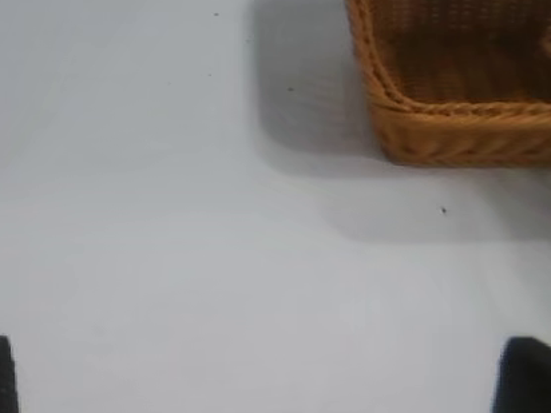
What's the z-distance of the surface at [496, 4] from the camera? 50.4 cm.
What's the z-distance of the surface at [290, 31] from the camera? 51.5 cm.
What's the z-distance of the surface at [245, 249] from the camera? 39.1 cm.
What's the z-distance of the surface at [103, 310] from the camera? 36.0 cm.
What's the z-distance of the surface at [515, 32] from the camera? 52.1 cm.
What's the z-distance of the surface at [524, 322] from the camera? 37.9 cm.
